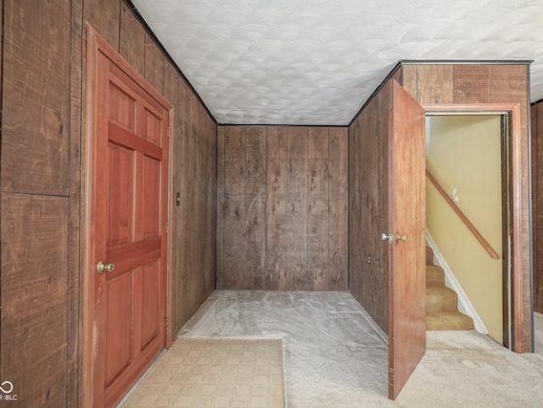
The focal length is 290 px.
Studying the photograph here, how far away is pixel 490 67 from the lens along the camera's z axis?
2.37m

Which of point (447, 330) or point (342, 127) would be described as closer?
point (447, 330)

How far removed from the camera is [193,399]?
5.77ft

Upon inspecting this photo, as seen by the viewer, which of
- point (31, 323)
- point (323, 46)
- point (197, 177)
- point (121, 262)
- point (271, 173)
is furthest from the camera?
point (271, 173)

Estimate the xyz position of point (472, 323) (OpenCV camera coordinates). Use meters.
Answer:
(1.93, 1.14, 2.71)

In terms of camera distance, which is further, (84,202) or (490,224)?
(490,224)

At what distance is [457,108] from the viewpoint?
7.75 feet

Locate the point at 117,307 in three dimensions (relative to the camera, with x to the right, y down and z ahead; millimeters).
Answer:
(-890, 598, 1691)

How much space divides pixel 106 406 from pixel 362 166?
3216 mm

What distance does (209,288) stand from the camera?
3851 mm

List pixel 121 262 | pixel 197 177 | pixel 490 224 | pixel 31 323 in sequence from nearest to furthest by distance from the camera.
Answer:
1. pixel 31 323
2. pixel 121 262
3. pixel 490 224
4. pixel 197 177

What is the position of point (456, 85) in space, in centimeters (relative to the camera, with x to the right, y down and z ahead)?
(155, -99, 237)

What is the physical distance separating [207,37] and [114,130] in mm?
996

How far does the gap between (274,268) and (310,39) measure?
2.99 m

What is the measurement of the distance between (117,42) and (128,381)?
201cm

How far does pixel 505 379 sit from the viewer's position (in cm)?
190

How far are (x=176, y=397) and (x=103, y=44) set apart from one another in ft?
6.67

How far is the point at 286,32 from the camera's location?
1.98 meters

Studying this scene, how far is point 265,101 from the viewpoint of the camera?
334 centimetres

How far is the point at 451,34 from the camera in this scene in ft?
6.51

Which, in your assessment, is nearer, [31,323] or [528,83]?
[31,323]

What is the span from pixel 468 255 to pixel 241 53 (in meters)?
2.86

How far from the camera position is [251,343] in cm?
250
